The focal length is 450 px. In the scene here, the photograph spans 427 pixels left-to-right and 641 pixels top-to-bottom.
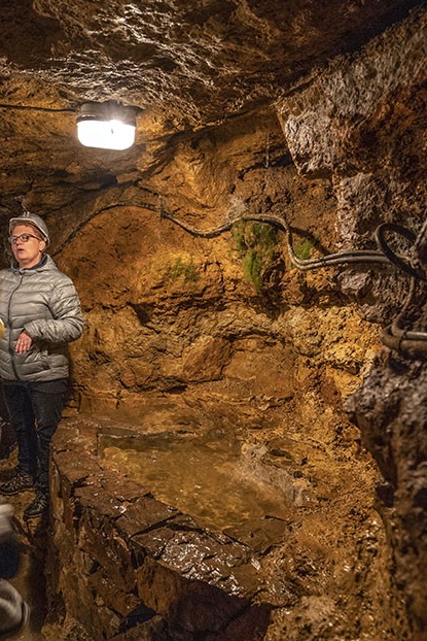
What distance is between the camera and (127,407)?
4970 millimetres

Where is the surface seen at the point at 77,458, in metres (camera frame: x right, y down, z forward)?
(-1.16, 1.18, 3.63)

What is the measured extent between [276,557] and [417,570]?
3.04 feet

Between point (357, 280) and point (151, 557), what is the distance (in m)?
2.06

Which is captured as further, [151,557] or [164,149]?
[164,149]

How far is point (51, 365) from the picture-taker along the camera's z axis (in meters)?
4.06

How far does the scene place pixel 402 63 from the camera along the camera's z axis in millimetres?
2265

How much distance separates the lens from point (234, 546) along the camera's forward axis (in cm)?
249

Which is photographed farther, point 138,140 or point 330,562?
point 138,140

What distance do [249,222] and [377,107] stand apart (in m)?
1.99

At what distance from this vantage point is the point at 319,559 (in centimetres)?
232

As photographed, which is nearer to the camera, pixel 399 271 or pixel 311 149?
pixel 399 271

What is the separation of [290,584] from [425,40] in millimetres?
2533

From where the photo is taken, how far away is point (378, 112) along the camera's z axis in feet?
7.85

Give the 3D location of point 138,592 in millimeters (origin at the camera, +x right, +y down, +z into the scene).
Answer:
(-460, 1668, 2573)

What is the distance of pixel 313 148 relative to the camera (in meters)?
2.85

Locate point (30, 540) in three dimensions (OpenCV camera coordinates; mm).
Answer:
(-1827, 2200, 4122)

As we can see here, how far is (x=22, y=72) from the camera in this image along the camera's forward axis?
2776 mm

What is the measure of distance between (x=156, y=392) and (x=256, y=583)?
9.63ft

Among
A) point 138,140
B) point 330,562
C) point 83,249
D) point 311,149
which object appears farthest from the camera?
point 83,249

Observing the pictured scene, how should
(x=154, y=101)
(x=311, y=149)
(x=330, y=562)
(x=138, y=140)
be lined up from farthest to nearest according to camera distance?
1. (x=138, y=140)
2. (x=154, y=101)
3. (x=311, y=149)
4. (x=330, y=562)

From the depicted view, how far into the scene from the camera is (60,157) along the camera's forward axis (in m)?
4.46

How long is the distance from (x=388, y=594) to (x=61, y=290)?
135 inches
